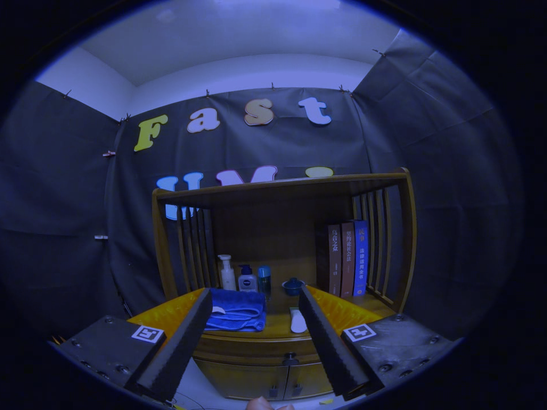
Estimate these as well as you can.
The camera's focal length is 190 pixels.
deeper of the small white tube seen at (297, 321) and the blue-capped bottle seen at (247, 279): the blue-capped bottle
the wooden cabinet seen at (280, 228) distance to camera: 67.6 centimeters
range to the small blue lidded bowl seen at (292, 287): 53.2 centimeters
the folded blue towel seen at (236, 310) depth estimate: 37.1 centimeters
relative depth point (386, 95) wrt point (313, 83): -34.3 centimeters
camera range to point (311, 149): 106.7 centimeters
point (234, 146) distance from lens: 108.9 centimeters
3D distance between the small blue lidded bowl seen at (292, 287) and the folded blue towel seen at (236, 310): 21.8 centimeters
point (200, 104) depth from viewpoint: 115.0 centimeters
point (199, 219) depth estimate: 59.3 centimeters
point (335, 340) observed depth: 6.1 centimeters
